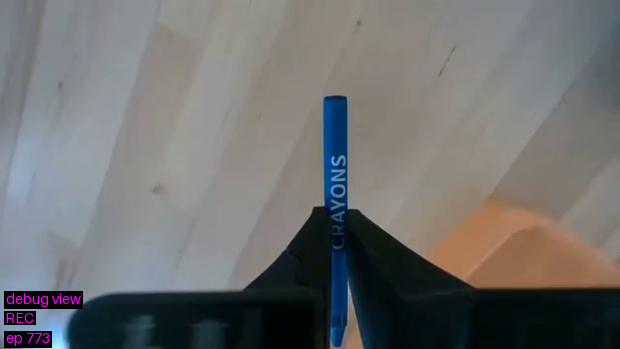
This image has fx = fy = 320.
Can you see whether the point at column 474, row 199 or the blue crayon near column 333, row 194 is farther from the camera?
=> point at column 474, row 199
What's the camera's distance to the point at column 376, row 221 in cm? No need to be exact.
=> 23
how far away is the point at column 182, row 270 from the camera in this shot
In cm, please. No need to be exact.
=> 28
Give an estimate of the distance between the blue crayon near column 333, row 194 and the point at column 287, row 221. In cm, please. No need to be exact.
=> 15
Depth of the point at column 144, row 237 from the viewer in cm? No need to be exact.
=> 28
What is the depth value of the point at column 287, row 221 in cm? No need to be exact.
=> 25
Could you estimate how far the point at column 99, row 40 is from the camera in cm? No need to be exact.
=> 25
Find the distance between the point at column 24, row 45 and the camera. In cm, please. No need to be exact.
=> 27
